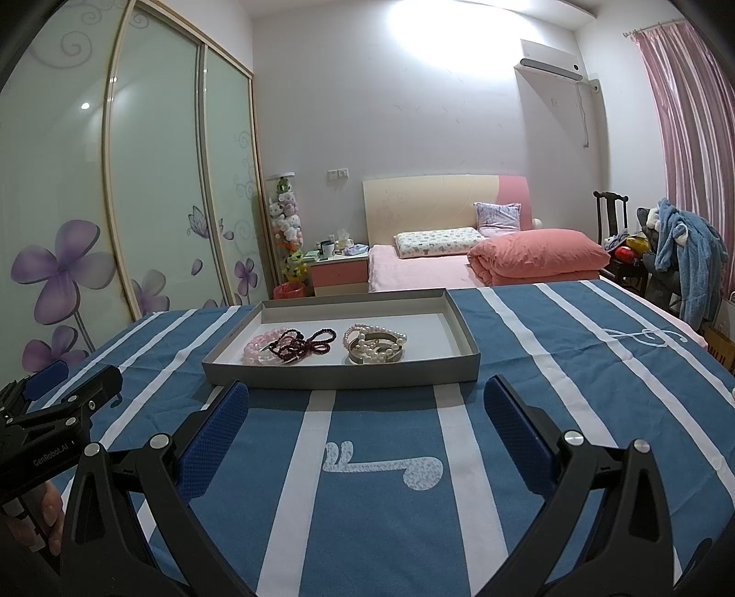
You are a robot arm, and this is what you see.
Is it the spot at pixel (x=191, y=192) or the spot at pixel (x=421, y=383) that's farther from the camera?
spot at pixel (x=191, y=192)
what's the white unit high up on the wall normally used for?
cooling or heating the room
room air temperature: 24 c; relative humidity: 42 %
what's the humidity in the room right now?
42 %
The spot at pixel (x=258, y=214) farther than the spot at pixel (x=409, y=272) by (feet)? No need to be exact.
2
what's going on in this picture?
a gripper is held over a blue and white striped cloth with a shallow tray of beaded jewellery on it, in a bedroom with a pink bed at the back.
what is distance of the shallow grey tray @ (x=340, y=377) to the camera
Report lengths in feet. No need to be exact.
1
